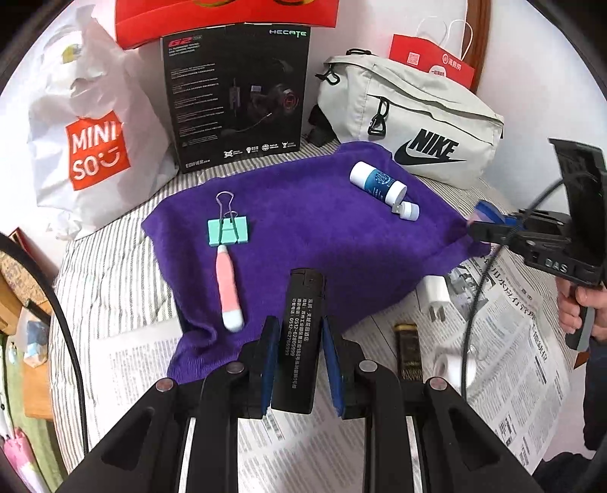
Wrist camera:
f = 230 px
Pixel <485, 270> lies at roughly 9.5 in from the camera.
The camera's distance to pixel <358, 235> comes out to 10.1 in.
Of pixel <214, 442> and pixel <183, 380>, the lower depth value goes to pixel <214, 442>.
The camera's distance to pixel <283, 354> comes out to 4.4 in.
The segment joining pixel <358, 235> and pixel <481, 353> has a length of 7.6 in.
